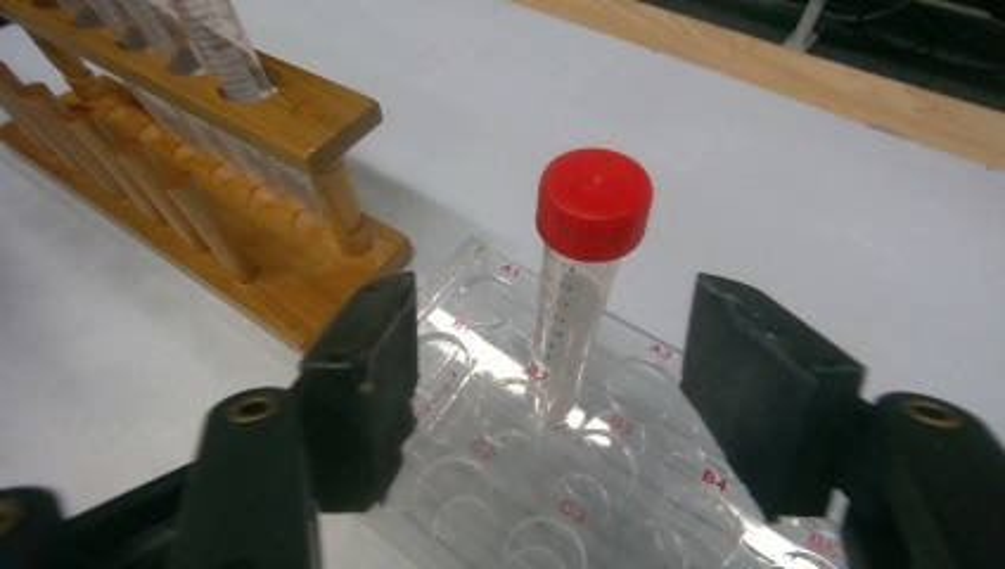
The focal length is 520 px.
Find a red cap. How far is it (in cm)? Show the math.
Position in the image: (596, 193)
Opposite edges: (538, 200), (649, 210)
Apparent span = √((649 - 538)² + (210 - 200)²) = 111 px
Actual span ≈ 2.0 cm
Depth = focal length · actual span / apparent span = 520 · 2.0 / 111 = 9.4 cm
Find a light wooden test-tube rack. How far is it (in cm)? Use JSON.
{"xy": [283, 259], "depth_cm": 22.6}
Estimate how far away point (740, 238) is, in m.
0.25
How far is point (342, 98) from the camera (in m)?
0.18
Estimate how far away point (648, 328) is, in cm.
22.3
